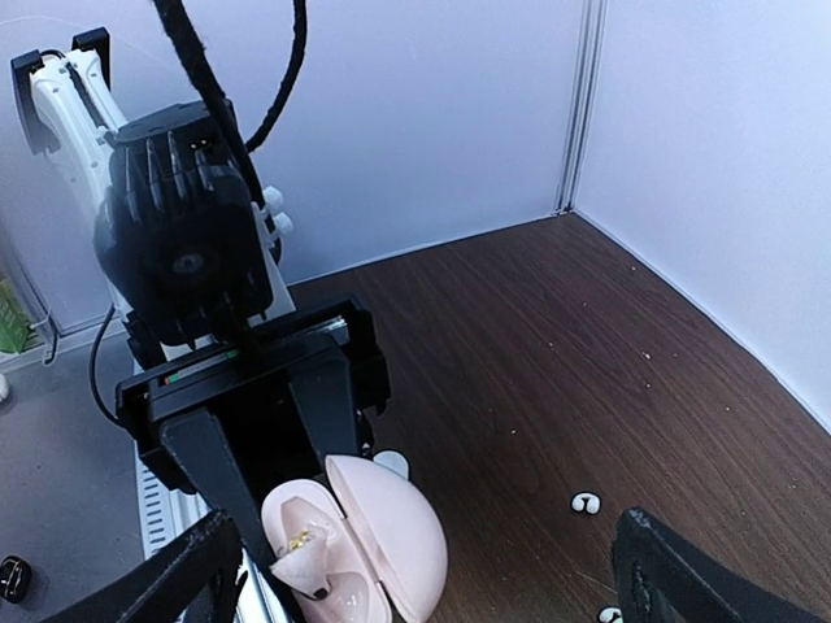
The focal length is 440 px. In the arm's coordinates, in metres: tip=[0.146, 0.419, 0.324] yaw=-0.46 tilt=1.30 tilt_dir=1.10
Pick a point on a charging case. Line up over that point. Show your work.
Charging case: at (384, 541)
Going straight down, the gripper lands at: (429, 544)
Gap right in the image ≈ -0.010 m
Gap up in the image ≈ 0.000 m
Image right, in the arm's axes = (cos(yaw), sin(yaw)) = (cos(-0.46), sin(-0.46)) = (0.896, -0.444)
Image up, in the arm's axes = (-sin(yaw), cos(yaw)) = (0.444, 0.896)
Move = gap right × image right + gap up × image up = -0.010 × (0.896, -0.444) + 0.000 × (0.444, 0.896) = (-0.009, 0.004) m
New position = tip + move = (0.146, 0.419) + (-0.009, 0.004) = (0.137, 0.423) m
Distance to move = √((-0.009)² + 0.004²) = 0.010 m
Lined up to begin with (within 0.02 m)? 0.010 < 0.02, so yes
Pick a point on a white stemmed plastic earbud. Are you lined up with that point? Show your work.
White stemmed plastic earbud: at (584, 502)
Going straight down, the gripper lands at: (429, 544)
Gap right in the image ≈ 0.163 m
Gap up in the image ≈ 0.147 m
Image right, in the arm's axes = (cos(yaw), sin(yaw)) = (cos(-0.46), sin(-0.46)) = (0.896, -0.444)
Image up, in the arm's axes = (-sin(yaw), cos(yaw)) = (0.444, 0.896)
Move = gap right × image right + gap up × image up = 0.163 × (0.896, -0.444) + 0.147 × (0.444, 0.896) = (0.211, 0.059) m
New position = tip + move = (0.146, 0.419) + (0.211, 0.059) = (0.357, 0.478) m
Distance to move = √(0.211² + 0.059²) = 0.219 m
Lined up (within 0.02 m)? 0.219 ≥ 0.02, so no
